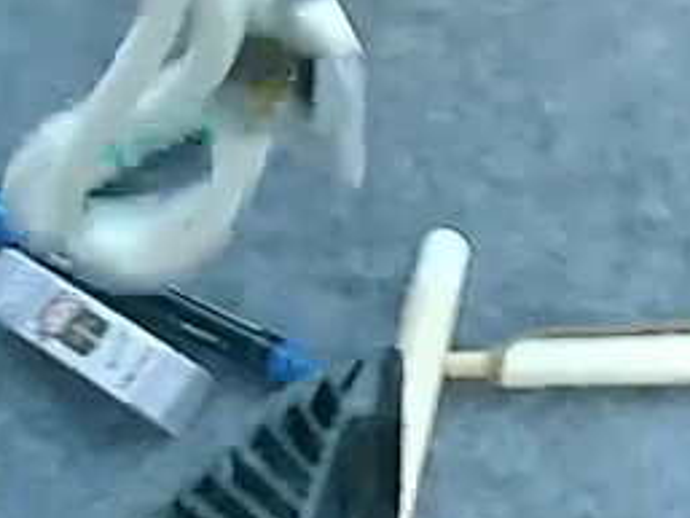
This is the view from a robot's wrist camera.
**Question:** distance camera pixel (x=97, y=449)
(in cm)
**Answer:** Approximately 29.8 centimetres.

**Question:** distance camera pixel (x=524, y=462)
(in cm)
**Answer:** Approximately 27.5 centimetres.

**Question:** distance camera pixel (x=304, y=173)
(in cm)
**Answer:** Approximately 31.4 centimetres.

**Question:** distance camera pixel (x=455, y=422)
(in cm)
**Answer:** Approximately 28.1 centimetres.

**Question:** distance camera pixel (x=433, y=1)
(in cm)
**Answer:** Approximately 32.6 centimetres.

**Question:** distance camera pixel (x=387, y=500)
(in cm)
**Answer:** Approximately 12.9 centimetres.

